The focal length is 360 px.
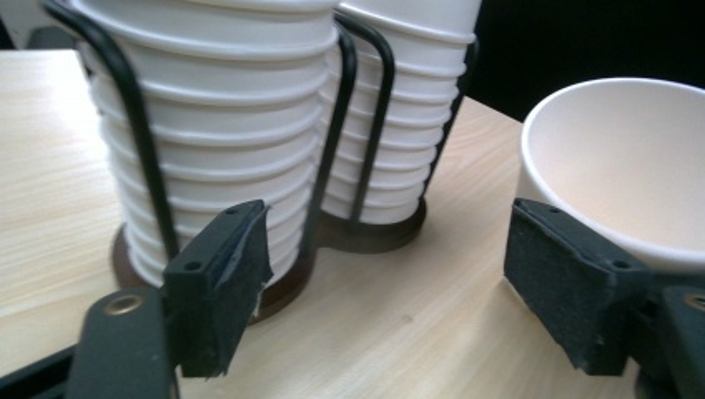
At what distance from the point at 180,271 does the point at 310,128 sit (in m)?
0.093

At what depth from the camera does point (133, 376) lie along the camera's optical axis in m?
0.050

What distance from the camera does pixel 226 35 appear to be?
0.340 ft

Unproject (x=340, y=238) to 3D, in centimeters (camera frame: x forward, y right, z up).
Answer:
(22.6, -0.8, -2.4)

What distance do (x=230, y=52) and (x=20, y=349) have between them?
6.01 inches

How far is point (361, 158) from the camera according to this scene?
202mm

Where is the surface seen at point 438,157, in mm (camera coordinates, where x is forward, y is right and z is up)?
(252, 59, 30)

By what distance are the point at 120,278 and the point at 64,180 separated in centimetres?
10.9

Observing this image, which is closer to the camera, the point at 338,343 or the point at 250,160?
the point at 250,160

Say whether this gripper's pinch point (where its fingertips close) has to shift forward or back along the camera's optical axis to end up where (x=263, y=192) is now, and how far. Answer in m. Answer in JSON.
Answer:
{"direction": "forward", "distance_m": 0.030}

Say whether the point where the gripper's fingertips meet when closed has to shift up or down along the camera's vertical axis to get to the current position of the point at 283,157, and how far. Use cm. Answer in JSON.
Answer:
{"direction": "up", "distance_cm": 2.4}

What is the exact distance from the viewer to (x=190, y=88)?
0.109 metres

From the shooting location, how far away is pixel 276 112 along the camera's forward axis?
12.6cm

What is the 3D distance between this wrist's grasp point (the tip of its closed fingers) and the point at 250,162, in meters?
0.054

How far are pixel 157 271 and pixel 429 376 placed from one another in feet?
0.450

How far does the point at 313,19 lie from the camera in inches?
4.63

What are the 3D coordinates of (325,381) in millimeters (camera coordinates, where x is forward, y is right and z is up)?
(163, -13, -82)

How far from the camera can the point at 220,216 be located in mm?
88

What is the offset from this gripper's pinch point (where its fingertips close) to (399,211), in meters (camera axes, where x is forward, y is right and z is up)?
(0.118, 0.021, 0.000)

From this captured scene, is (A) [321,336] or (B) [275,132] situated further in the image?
(A) [321,336]

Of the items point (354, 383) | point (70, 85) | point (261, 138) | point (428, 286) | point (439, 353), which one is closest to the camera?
point (261, 138)

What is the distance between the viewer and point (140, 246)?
0.160 metres

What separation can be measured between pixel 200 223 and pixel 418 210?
15.8 cm

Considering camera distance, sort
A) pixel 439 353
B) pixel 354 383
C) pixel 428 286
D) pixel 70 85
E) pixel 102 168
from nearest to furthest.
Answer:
pixel 354 383 → pixel 439 353 → pixel 428 286 → pixel 102 168 → pixel 70 85

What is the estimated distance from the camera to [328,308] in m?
0.195

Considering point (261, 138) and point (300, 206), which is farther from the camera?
point (300, 206)
